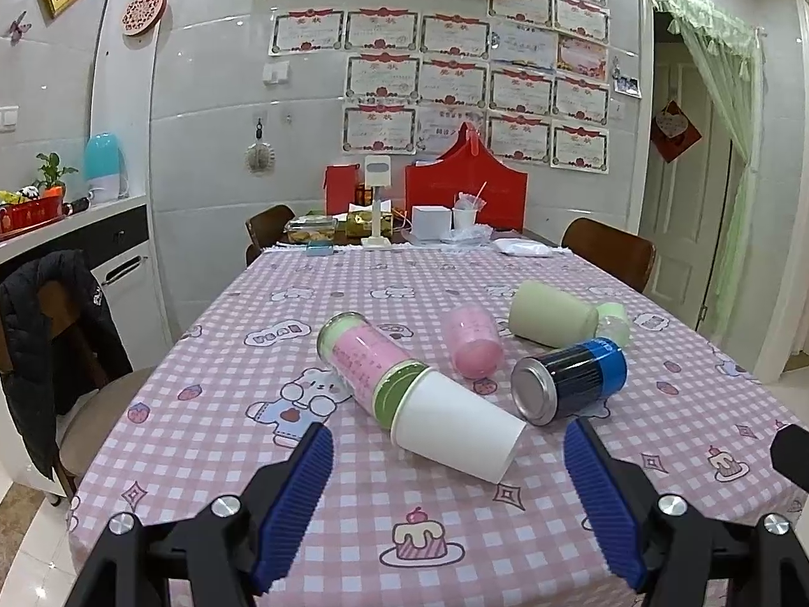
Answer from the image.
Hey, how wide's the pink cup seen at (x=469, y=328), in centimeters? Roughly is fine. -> 6
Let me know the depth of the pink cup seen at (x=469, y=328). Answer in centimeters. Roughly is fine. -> 43
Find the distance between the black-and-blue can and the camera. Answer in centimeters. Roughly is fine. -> 34
